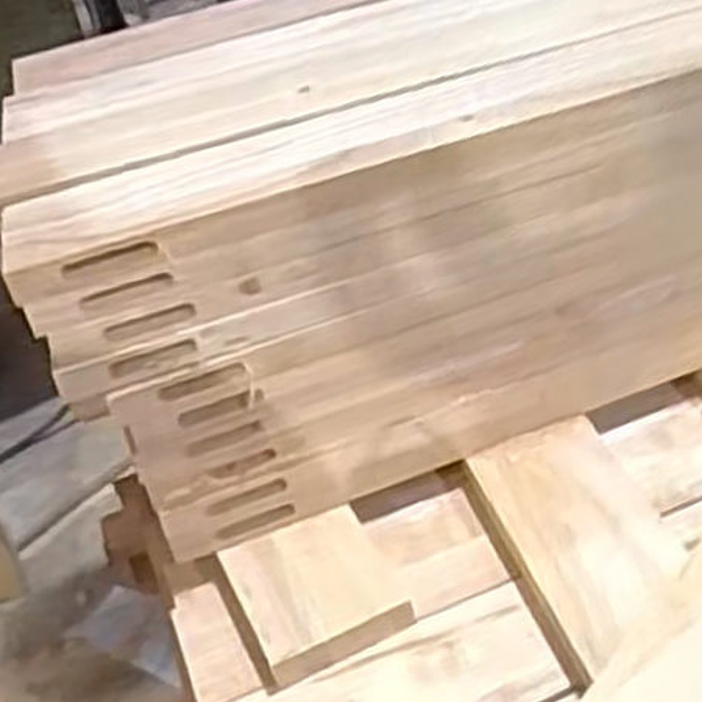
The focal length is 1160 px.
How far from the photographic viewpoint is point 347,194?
0.589m

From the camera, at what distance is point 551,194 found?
62.2 centimetres

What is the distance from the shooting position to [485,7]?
0.771 meters

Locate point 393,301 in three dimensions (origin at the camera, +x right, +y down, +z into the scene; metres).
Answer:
(0.023, -0.027, 0.624)

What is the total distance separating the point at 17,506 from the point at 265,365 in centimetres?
77.0

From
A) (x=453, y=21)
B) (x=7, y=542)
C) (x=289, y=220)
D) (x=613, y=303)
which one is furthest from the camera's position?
(x=7, y=542)

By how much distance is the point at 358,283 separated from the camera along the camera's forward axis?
24.15 inches

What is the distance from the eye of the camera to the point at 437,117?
2.058ft

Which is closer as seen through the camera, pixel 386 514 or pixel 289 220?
pixel 289 220

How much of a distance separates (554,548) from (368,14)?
14.95 inches

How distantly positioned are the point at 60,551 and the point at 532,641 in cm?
70.8

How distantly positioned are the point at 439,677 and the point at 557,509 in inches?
4.50

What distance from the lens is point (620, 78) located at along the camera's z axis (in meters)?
0.615

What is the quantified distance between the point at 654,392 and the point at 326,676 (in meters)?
0.274

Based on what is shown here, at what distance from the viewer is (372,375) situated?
0.641 meters

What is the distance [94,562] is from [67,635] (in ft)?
0.293

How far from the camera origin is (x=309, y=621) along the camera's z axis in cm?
60.4

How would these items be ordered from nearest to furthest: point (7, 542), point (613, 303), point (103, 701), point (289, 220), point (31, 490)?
point (289, 220) < point (613, 303) < point (103, 701) < point (7, 542) < point (31, 490)

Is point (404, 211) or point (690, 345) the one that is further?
point (690, 345)

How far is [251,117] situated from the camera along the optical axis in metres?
0.673

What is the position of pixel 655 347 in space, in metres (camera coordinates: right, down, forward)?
(0.184, -0.002, 0.688)

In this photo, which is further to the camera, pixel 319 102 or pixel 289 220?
pixel 319 102

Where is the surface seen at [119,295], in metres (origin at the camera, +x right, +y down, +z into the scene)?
(-0.114, -0.027, 0.581)
